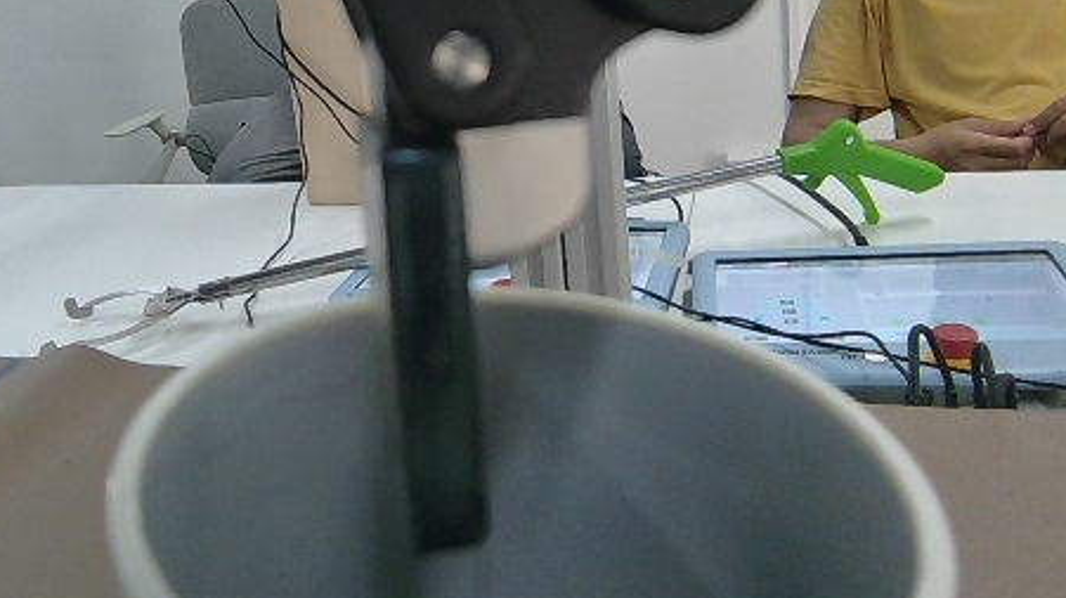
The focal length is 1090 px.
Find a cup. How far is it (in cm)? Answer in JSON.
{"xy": [715, 533], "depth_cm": 14.0}
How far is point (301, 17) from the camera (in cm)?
129.1
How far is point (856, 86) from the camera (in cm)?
150.9
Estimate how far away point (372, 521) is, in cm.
14.7
